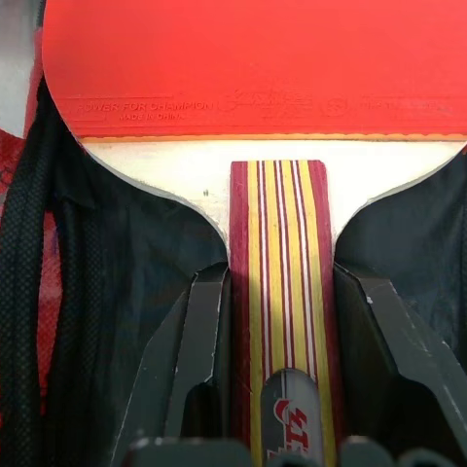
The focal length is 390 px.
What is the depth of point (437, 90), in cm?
11.0
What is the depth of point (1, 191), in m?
0.11
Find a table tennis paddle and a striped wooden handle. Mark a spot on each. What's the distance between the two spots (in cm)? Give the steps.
Table tennis paddle: at (274, 116), depth ≈ 10.9 cm
Striped wooden handle: at (280, 231), depth ≈ 9.2 cm
Gap across the image ≈ 3.3 cm
Depth gap = 10.9 - 9.2 = 1.7 cm
Distance = √(gap across the image² + depth gap²) = √(3.3² + 1.7²) = 3.7 cm
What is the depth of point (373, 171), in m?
0.10
